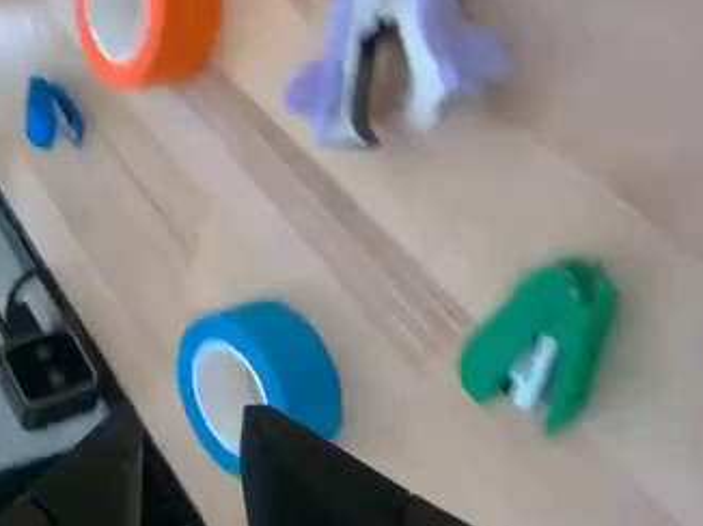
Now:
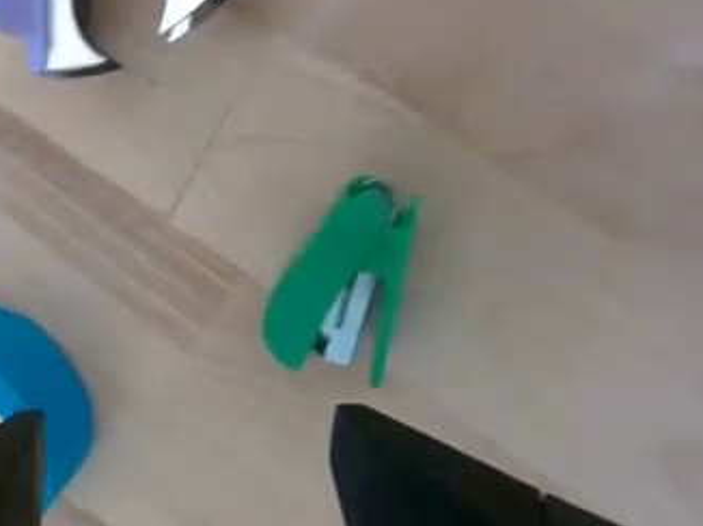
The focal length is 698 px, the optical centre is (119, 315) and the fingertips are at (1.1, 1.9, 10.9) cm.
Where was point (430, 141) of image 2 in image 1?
[641, 235]
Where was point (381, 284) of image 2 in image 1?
[561, 348]
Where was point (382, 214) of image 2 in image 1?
[566, 289]
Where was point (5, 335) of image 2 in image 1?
[284, 330]
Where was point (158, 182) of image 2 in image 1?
[415, 233]
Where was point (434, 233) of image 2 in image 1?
[635, 315]
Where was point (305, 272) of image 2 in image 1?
[496, 325]
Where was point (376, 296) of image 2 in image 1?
[558, 358]
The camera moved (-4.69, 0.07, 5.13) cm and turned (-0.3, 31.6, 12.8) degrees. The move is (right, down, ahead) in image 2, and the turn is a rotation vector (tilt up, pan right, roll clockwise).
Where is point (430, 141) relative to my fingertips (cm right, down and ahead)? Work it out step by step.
Match in image 1: (641, 235)
Lens distortion: small
With the camera's turn undone = (641, 235) rotated by (0.3, -31.6, -12.8) degrees = (162, 193)
Parallax in x = 162 - 430 = -268 px
Pixels from centre = 162 - 119 = 43 px
Depth = (focal length * move right - pixels from centre * move ahead) / parallax = (698 * (-4.69) - 43 * 5.13) / (-268) = (-3273.62 - 220.59) / (-268) = -3494.21 / (-268) = 13.0 cm
Right of the camera = (x - centre x) * depth / focal length = (430 - 119) * 13.0 / 698 = 5.8 cm
Down from the camera = (y - centre y) * depth / focal length = (141 - 315) * 13.0 / 698 = -3.2 cm
From the fingertips = (right, down, depth) - fingertips = (5.8, -3.2, 13.0) - (1.1, 1.9, 10.9) = (4.7, -5.1, 2.1) cm
If I closed now, would that point be between the fingertips? no
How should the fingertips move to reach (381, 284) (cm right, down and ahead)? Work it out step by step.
Match in image 1: (561, 348)
Lens distortion: small
With the camera's turn undone = (561, 348) rotated by (0.3, -31.6, -12.8) degrees = (127, 295)
Parallax in x = 127 - 381 = -254 px
Pixels from centre = 127 - 119 = 8 px
Depth = (focal length * move right - pixels from centre * move ahead) / parallax = (698 * (-4.69) - 8 * 5.13) / (-254) = (-3273.62 - 41.04) / (-254) = -3314.66 / (-254) = 13.0 cm
Right of the camera = (x - centre x) * depth / focal length = (381 - 119) * 13.0 / 698 = 4.9 cm
Down from the camera = (y - centre y) * depth / focal length = (284 - 315) * 13.0 / 698 = -0.6 cm
From the fingertips = (right, down, depth) - fingertips = (4.9, -0.6, 13.0) - (1.1, 1.9, 10.9) = (3.8, -2.5, 2.1) cm
If I closed now, would that point be between the fingertips? no
